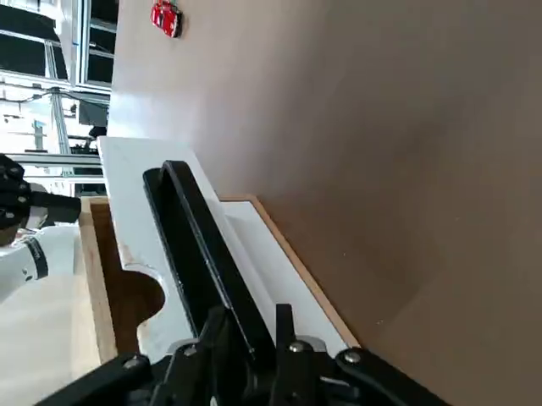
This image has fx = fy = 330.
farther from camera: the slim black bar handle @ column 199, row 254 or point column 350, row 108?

Point column 350, row 108.

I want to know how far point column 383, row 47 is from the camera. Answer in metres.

0.272 m.

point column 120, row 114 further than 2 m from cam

No.

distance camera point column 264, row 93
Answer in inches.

16.3 in.

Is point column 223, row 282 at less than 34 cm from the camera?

Yes.

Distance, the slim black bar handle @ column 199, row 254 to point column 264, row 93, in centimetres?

28.6 cm.

